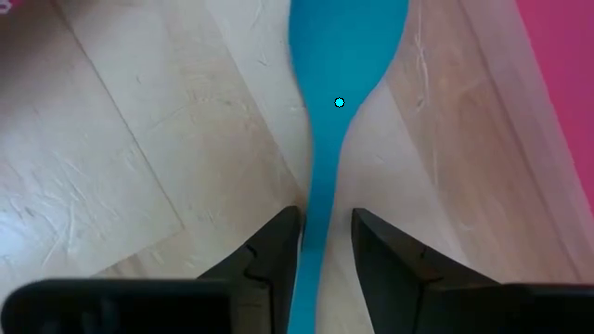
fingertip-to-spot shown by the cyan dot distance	4.2 cm
